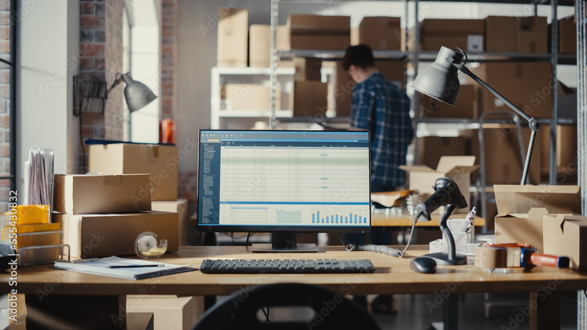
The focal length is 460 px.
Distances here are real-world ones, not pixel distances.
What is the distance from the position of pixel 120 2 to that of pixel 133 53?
1.29 m

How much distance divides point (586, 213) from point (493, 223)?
96 cm

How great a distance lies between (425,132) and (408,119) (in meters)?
1.77

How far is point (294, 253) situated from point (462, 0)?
3.03m

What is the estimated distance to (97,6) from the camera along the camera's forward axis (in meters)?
2.40

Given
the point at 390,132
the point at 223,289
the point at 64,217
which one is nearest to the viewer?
the point at 223,289

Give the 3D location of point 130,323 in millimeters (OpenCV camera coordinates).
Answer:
(-492, 480, 1401)

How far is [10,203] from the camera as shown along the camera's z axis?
1.99 m

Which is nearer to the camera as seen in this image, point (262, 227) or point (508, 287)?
point (508, 287)

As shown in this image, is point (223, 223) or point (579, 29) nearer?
point (223, 223)

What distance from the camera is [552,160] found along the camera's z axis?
3547 millimetres

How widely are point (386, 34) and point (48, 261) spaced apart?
2.95 m

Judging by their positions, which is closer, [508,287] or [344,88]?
[508,287]

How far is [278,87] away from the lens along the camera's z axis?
457 cm

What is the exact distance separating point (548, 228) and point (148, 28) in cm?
361

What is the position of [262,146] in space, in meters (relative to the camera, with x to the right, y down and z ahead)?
(-0.10, -0.06, 1.50)

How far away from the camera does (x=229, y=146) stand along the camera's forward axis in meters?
1.50

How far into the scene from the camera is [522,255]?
1.24m

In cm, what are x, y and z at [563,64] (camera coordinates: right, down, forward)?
(225, -84, 387)

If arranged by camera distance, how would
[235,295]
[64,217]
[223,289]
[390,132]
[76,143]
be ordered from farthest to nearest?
[390,132] > [76,143] > [64,217] > [223,289] > [235,295]

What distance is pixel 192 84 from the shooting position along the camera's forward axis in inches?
189

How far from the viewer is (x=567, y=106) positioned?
12.6 feet

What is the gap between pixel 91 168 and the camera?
2174 mm
